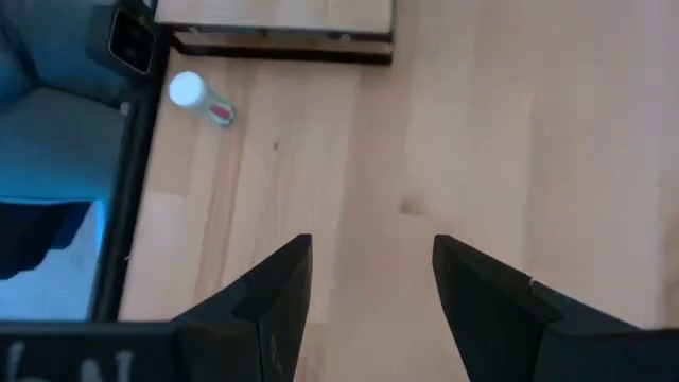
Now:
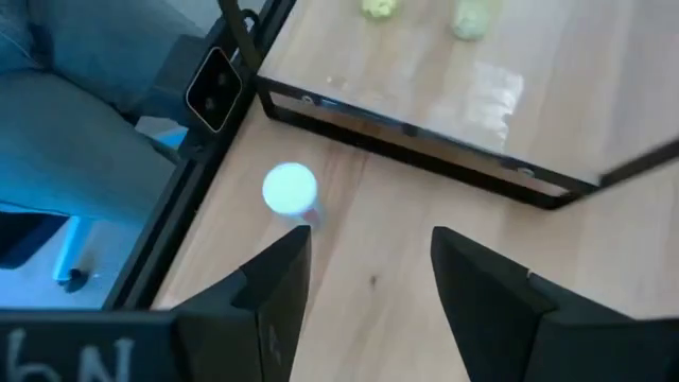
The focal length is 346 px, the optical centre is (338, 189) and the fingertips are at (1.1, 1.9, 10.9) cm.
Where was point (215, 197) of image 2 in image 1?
[159, 132]
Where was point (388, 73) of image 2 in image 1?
out of view
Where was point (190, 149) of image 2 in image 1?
[131, 92]
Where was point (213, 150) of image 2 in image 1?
[149, 89]
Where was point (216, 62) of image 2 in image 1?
[125, 20]
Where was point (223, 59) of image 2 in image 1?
[131, 19]
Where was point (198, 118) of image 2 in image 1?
[125, 64]
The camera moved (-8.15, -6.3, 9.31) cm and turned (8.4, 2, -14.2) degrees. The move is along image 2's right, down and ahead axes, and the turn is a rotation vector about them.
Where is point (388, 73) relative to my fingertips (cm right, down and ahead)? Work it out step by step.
Match in image 1: out of view, so can't triangulate
Estimated depth ≈ 20.2 cm
Right of the camera = (x − centre x) × depth ÷ focal length = (388 − 338) × 20.2 ÷ 346 = 2.9 cm
Down from the camera = (y − centre y) × depth ÷ focal length = (73 − 189) × 20.2 ÷ 346 = -6.8 cm
From the fingertips = (right, down, depth) − fingertips = (2.9, -6.8, 20.2) − (1.1, 1.9, 10.9) = (1.8, -8.7, 9.3) cm
Between the fingers? no
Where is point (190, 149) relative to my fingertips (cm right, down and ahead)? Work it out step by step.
Match in image 1: (131, 92)
Lens distortion: small
With the camera's turn undone = (131, 92) rotated by (-8.4, -2, 14.2) degrees = (147, 95)
Disparity in y = 95 − 149 = -54 px
Pixels from centre = 95 − 189 = -94 px
Depth = (focal length × move down − pixels from centre × move ahead) ÷ disparity = (346 × (-6.3) − (-94) × 9.31) ÷ (-54) = (-2179.8 − (-875.14)) ÷ (-54) = -1304.66 ÷ (-54) = 24.2 cm
Right of the camera = (x − centre x) × depth ÷ focal length = (190 − 338) × 24.2 ÷ 346 = -10.4 cm
Down from the camera = (y − centre y) × depth ÷ focal length = (149 − 189) × 24.2 ÷ 346 = -2.8 cm
From the fingertips = (right, down, depth) − fingertips = (-10.4, -2.8, 24.2) − (1.1, 1.9, 10.9) = (-11.5, -4.7, 13.3) cm
Between the fingers? no
